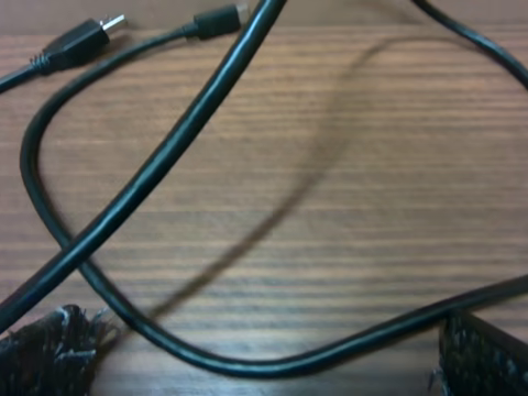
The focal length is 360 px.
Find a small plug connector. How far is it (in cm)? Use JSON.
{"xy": [76, 47], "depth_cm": 16.3}
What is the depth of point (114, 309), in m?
0.102
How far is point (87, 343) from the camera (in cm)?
9.2
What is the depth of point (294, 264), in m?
0.110
